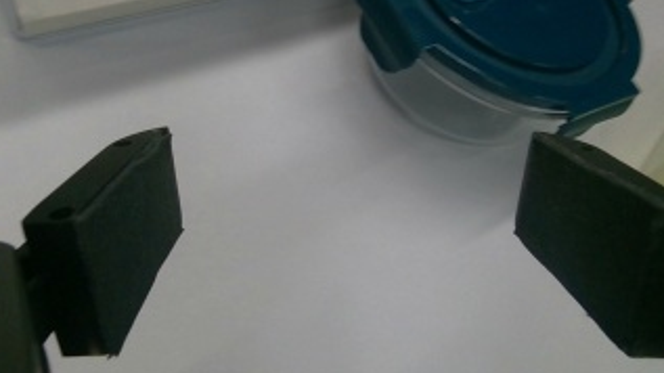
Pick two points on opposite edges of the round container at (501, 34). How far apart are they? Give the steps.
Physical size ~ 14.8 cm
Edges: (361, 29), (637, 29)
Size in pixels = 637 - 361 = 276 px
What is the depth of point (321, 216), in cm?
22.2
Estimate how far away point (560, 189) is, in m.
0.093
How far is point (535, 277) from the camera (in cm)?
23.3
